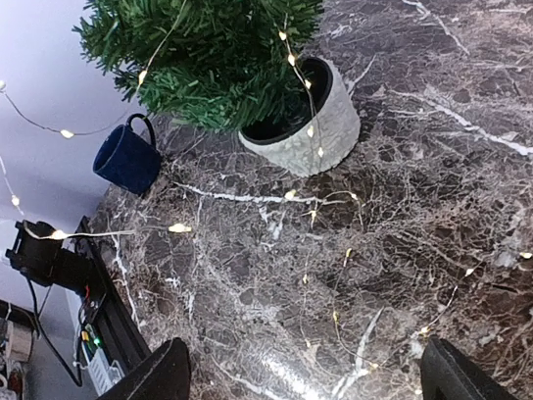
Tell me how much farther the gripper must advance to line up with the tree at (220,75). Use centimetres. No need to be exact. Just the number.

13

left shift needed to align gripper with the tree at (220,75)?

yes

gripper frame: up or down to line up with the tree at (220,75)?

up

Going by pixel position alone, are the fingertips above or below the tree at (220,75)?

below

